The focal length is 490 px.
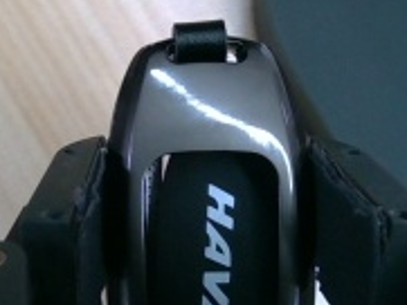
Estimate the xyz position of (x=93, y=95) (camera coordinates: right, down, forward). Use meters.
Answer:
(-0.052, -0.027, 0.227)

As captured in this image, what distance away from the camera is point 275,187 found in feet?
0.279

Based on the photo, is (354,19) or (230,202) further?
(354,19)

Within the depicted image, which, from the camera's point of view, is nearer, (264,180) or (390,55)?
(264,180)

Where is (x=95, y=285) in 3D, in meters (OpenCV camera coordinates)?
(-0.018, 0.023, 0.082)

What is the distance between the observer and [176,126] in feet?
0.281

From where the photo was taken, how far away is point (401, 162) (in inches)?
9.27

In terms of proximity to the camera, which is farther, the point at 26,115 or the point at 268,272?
the point at 26,115

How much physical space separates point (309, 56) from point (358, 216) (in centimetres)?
17.4

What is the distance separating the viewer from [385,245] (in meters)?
0.070

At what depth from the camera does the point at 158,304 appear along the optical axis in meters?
0.085

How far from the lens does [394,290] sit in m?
0.072

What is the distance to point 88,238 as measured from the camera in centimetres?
7.7

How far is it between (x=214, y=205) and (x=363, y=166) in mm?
26

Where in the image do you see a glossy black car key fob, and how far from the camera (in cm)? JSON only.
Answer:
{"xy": [203, 249], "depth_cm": 8.5}

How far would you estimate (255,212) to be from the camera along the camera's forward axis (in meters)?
0.085

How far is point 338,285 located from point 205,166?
0.096ft
